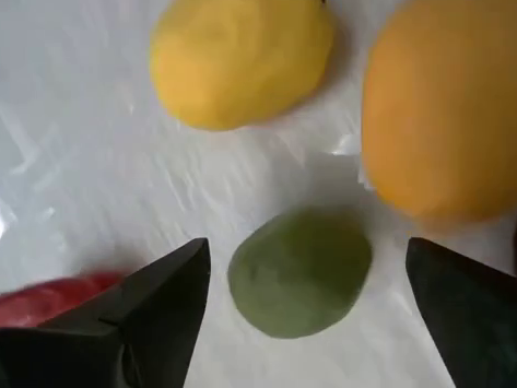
Forward gap along the gripper's pointing direction between gripper tips and the red pepper @ (26, 303), in cm? Roughly is fine. Format: JSON Answer: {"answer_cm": 4}
How far apart sideways are the gripper tips and the red pepper @ (26, 303), and in what direction, in cm? Roughly is fine. Format: JSON Use signs: + is right. Answer: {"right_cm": -13}
In the gripper frame, how far must I translate up or down so I'm aligned with the red pepper @ (26, 303), in cm? Roughly is fine. Format: JSON Count down as positive. Answer: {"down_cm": 5}
